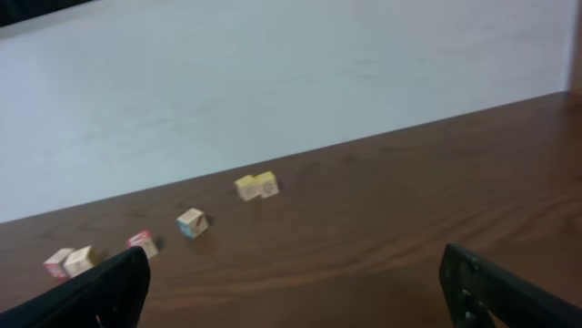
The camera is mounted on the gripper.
Q1. Does the ball block at x=144, y=235 sit on the left-hand side of the gripper in this picture? (Y/N)
A1. Y

Q2. Suppose you drive the end effector forward by 15 cm. Would you still come up short of the ball block at x=144, y=235? (Y/N)
A2. Y

